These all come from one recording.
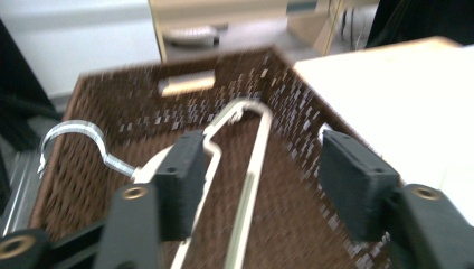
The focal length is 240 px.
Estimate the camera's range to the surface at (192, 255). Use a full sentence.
From where the picture was taken, the surface at (192, 255) is about 25.4 cm away.
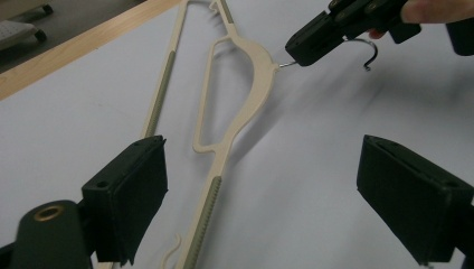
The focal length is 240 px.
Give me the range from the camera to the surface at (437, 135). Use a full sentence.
The distance from the camera to the surface at (437, 135) is 20.8 cm.
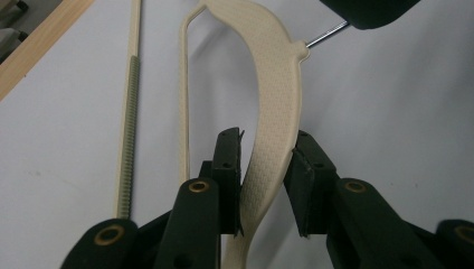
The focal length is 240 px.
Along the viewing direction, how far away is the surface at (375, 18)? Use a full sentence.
The estimated depth of the surface at (375, 18) from the camera is 7.4 cm.
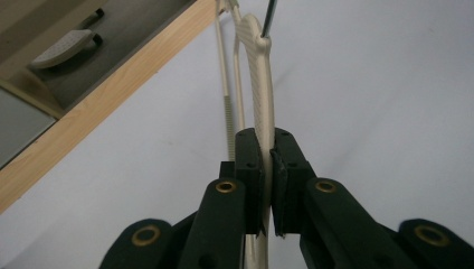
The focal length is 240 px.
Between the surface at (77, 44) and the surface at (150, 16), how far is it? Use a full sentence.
The direct distance between the surface at (150, 16) and the surface at (77, 44) works out to 47.1 cm.
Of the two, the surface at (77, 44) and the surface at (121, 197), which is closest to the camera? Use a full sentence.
Of the two, the surface at (77, 44) and the surface at (121, 197), the one nearest the camera is the surface at (121, 197).
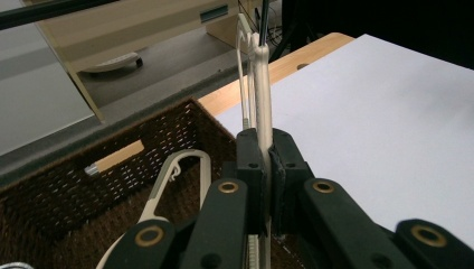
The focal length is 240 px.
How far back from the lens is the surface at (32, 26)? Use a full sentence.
The depth of the surface at (32, 26) is 100.6 cm.
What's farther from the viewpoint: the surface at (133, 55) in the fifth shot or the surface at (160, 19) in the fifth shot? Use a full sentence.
Between the surface at (133, 55) in the fifth shot and the surface at (160, 19) in the fifth shot, the one lying at greater depth is the surface at (133, 55) in the fifth shot.
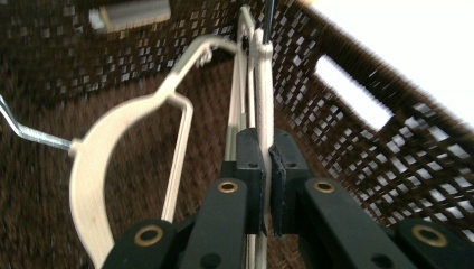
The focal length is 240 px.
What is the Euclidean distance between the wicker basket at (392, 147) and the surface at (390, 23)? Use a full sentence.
Taking depth into account, the wicker basket at (392, 147) and the surface at (390, 23) are 36.6 cm apart.
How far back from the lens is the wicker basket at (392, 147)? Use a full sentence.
The range from the camera to the wicker basket at (392, 147) is 17.7 cm.
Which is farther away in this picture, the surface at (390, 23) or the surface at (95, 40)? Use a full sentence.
Between the surface at (390, 23) and the surface at (95, 40), the greater distance from the camera belongs to the surface at (390, 23).
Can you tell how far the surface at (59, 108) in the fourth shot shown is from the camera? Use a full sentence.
The estimated depth of the surface at (59, 108) in the fourth shot shown from the camera is 132.9 cm.
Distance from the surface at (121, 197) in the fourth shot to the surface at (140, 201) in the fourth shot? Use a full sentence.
In the real scene, the surface at (140, 201) in the fourth shot and the surface at (121, 197) in the fourth shot are separated by 2.2 cm, point to point.
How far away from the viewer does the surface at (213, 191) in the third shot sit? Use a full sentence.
The distance between the lens and the surface at (213, 191) in the third shot is 6.7 cm.
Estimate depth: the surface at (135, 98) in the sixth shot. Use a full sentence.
The estimated depth of the surface at (135, 98) in the sixth shot from the camera is 28.2 cm.
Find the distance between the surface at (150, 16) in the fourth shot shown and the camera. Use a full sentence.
From where the picture was taken, the surface at (150, 16) in the fourth shot shown is about 155.7 cm away.
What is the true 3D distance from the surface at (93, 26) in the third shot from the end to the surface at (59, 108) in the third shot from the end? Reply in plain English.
Straight-line distance, the surface at (93, 26) in the third shot from the end to the surface at (59, 108) in the third shot from the end: 72.5 cm.
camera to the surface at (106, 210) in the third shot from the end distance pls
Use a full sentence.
The surface at (106, 210) in the third shot from the end has a depth from the camera of 22.3 cm.
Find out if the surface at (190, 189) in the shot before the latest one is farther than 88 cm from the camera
nope
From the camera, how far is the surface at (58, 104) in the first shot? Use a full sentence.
The surface at (58, 104) in the first shot has a depth from the camera of 128.5 cm.
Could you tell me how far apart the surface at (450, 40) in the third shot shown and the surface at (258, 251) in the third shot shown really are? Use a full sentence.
The surface at (450, 40) in the third shot shown and the surface at (258, 251) in the third shot shown are 15.5 cm apart.
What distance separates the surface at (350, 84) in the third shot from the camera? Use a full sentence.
The scene depth at the surface at (350, 84) in the third shot is 13.9 cm.
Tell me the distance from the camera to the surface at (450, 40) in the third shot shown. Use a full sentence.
Relative to the camera, the surface at (450, 40) in the third shot shown sits at a depth of 13.4 cm.
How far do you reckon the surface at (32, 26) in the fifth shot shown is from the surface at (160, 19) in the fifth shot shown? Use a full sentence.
The 3D distance between the surface at (32, 26) in the fifth shot shown and the surface at (160, 19) in the fifth shot shown comes to 58.8 cm.
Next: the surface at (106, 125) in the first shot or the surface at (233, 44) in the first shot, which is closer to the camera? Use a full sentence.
Between the surface at (106, 125) in the first shot and the surface at (233, 44) in the first shot, the lens is nearest to the surface at (106, 125) in the first shot.
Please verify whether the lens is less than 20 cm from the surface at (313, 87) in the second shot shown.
nope
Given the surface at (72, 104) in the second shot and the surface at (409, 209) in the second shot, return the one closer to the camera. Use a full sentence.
Of the two, the surface at (72, 104) in the second shot and the surface at (409, 209) in the second shot, the one nearest the camera is the surface at (409, 209) in the second shot.
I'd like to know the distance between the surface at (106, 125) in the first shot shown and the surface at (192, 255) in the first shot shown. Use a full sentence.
The vector from the surface at (106, 125) in the first shot shown to the surface at (192, 255) in the first shot shown has a length of 20.7 cm.
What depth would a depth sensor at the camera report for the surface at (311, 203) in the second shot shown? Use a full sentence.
From where the picture was taken, the surface at (311, 203) in the second shot shown is about 18.1 cm away.
